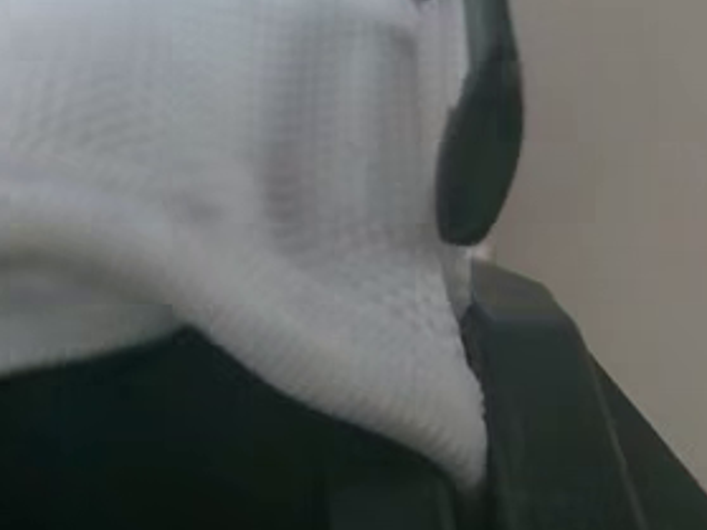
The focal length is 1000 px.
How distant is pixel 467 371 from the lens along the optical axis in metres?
0.068

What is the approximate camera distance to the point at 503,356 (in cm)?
6.8

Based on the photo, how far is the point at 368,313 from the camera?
0.068m

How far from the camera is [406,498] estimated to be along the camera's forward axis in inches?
2.49

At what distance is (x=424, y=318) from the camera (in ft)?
0.227

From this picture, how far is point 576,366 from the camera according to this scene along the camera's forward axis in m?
0.068

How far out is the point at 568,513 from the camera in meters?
0.062

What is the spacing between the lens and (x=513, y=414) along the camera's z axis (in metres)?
0.065
